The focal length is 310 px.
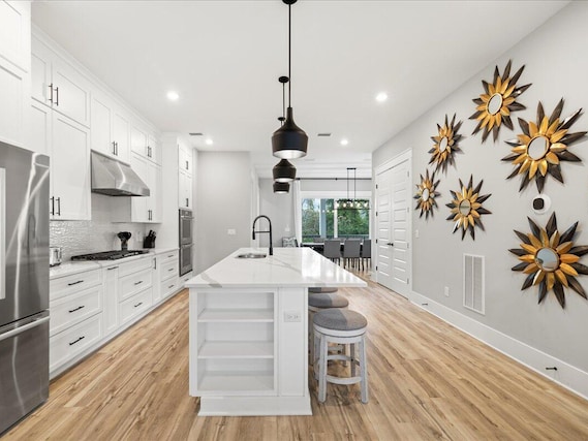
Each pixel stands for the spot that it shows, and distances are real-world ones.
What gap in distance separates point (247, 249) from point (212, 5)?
2.78 metres

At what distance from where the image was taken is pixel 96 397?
82.4 inches

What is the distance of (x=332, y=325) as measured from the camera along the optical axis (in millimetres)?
2041

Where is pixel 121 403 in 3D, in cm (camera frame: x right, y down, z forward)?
(-115, 122, 202)

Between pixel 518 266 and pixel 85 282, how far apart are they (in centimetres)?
375

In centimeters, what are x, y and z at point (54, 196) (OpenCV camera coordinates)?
(-212, -21, 264)

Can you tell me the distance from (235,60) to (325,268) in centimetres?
215

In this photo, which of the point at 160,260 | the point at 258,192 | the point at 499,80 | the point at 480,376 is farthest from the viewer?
the point at 258,192

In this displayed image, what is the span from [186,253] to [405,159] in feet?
13.4

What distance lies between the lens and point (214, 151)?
256 inches

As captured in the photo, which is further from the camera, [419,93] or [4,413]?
[419,93]

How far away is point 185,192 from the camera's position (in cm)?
559

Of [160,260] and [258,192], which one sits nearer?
[160,260]

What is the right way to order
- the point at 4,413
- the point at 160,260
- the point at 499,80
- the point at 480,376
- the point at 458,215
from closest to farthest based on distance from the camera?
the point at 4,413 → the point at 480,376 → the point at 499,80 → the point at 458,215 → the point at 160,260

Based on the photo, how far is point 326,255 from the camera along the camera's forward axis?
26.6 feet

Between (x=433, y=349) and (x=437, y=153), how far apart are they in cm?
242

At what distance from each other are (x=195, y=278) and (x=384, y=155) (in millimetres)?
5010

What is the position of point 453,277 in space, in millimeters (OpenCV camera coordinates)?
(1866, 671, 3754)

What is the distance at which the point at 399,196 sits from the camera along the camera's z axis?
5339 millimetres

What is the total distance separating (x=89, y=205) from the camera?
312 centimetres

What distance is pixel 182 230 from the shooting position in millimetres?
5317

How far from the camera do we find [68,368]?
2474mm
